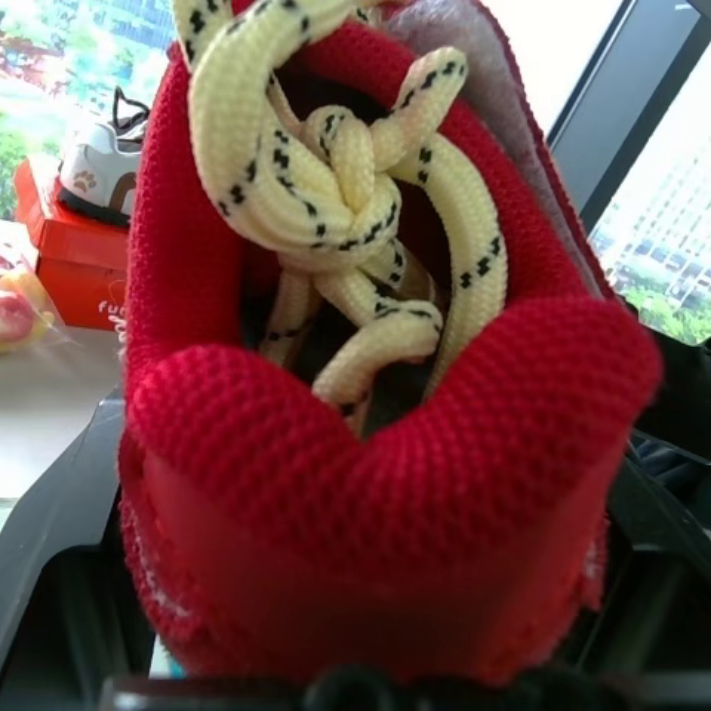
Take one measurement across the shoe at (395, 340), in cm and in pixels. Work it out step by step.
Physical size ≈ 5.4 cm
Edges: (122, 337), (653, 344)
Size in pixels = sqrt((653 - 122)^2 + (344 - 337)^2) = 531 px
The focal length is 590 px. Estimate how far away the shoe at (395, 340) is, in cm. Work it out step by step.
Distance from the camera = focal length * physical size / size in pixels = 590 * 5.4 / 531 = 6.0 cm
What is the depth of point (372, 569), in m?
0.052
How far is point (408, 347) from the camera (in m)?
0.062
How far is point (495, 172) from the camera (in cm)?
6.3
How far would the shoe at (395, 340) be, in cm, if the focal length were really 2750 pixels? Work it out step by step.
Distance from the camera = focal length * physical size / size in pixels = 2750 * 5.4 / 531 = 28.0 cm
